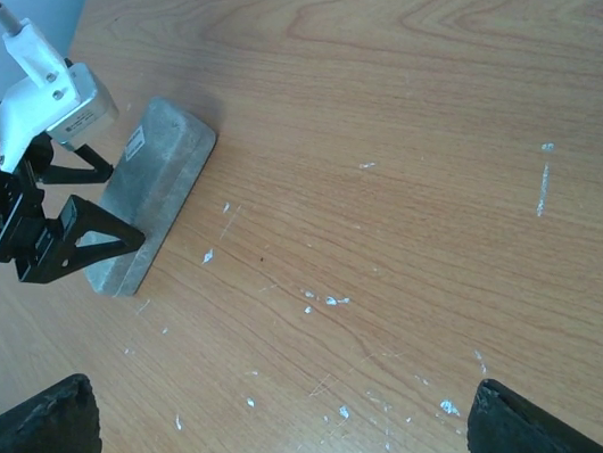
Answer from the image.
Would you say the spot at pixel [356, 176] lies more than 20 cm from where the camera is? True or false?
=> True
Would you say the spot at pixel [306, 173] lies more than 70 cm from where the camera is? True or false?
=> False
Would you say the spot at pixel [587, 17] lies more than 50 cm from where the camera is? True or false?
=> False
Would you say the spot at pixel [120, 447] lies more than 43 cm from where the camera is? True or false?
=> False
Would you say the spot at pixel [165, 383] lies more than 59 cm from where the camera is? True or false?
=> False
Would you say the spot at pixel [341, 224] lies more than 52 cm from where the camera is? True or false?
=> False
